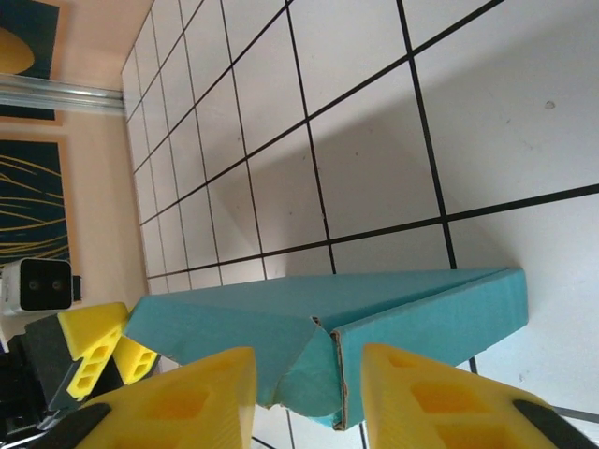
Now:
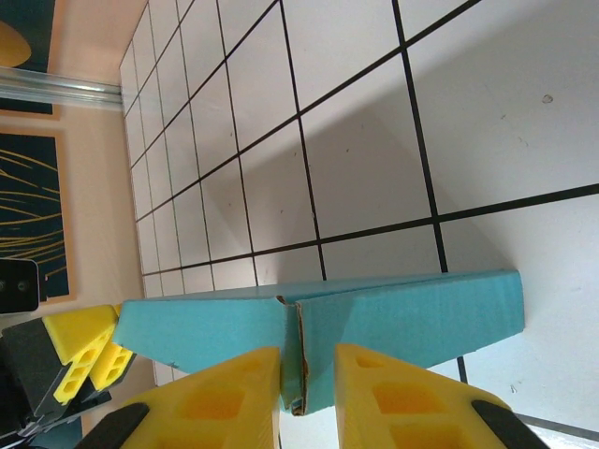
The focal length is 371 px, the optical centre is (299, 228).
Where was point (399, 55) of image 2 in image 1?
[406, 63]
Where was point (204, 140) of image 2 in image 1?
[211, 145]
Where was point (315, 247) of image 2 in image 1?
[326, 247]
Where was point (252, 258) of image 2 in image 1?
[261, 259]
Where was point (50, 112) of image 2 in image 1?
[52, 118]
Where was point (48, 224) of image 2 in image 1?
[52, 229]
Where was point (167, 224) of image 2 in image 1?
[173, 228]
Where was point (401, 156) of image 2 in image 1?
[409, 159]
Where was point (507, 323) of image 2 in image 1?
[514, 318]
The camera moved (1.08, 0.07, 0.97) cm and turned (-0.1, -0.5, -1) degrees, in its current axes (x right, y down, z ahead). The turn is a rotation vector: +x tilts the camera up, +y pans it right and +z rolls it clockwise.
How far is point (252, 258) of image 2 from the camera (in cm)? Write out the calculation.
In image 1: (261, 259)
Lens distortion: small
Corrected for the turn = (261, 259) rotated by (0.1, 0.5, 1) degrees = (264, 258)
Shift in x = 264 - 252 = 12 px
Pixels from centre = 264 - 299 = -35 px
Depth = (focal length × move right - pixels from centre × move ahead) / shift = (371 × 1.08 - (-35) × 0.97) / 12 = (400.68 - (-33.95)) / 12 = 434.63 / 12 = 36.2 cm
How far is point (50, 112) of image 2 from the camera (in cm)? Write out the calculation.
In image 1: (52, 118)
Lens distortion: small
Corrected for the turn = (52, 118) rotated by (0.1, 0.5, 1) degrees = (58, 114)
Shift in x = 58 - 50 = 8 px, too small to triangulate
Estimated depth ≈ 71.5 cm
